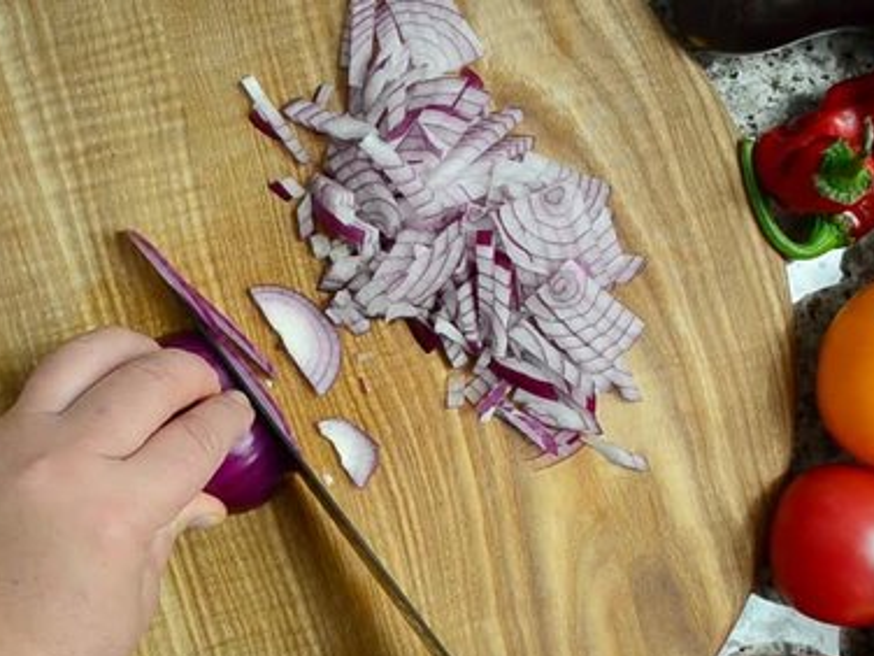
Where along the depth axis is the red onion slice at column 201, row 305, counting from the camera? 688 mm
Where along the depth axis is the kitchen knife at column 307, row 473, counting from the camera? 677 mm
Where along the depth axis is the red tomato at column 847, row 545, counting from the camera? 692 mm
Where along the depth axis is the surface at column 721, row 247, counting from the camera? 709 mm
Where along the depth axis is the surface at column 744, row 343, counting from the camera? 708 mm
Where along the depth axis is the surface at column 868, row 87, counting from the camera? 720 mm
